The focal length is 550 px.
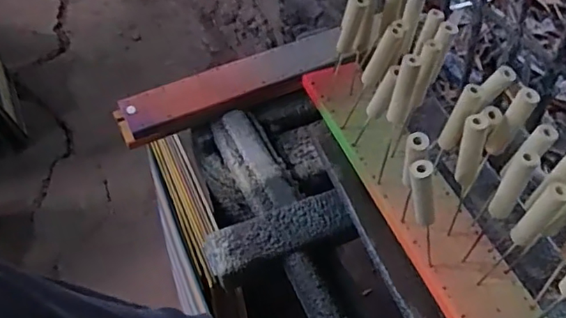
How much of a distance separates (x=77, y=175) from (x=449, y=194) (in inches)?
65.49

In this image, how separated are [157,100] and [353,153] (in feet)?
1.33

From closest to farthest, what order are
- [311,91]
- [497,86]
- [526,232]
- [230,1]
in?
[526,232], [497,86], [311,91], [230,1]

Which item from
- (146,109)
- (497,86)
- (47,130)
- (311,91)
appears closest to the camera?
(497,86)

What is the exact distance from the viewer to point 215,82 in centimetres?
99.9

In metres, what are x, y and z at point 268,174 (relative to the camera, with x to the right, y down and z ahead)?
(-0.024, 0.025, 0.872)

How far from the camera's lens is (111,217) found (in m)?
1.83

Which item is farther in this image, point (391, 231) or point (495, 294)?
point (391, 231)

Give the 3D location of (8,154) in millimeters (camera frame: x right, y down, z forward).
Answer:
(-1006, -17, 2026)

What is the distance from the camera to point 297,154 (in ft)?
3.22

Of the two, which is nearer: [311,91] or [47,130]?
[311,91]

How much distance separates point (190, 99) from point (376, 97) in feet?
1.39

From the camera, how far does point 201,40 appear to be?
2.59 metres

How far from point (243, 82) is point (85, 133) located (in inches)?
55.89

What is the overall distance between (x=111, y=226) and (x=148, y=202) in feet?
0.46

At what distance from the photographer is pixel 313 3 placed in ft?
6.15

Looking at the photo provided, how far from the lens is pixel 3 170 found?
2.03 m

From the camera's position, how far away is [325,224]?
0.75m

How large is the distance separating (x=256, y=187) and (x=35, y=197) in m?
1.39

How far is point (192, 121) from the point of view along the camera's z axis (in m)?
0.95

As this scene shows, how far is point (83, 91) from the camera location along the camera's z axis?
92.74 inches

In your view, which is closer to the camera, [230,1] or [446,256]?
[446,256]

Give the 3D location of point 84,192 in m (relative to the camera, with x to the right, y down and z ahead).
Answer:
(-0.702, 0.120, 1.955)
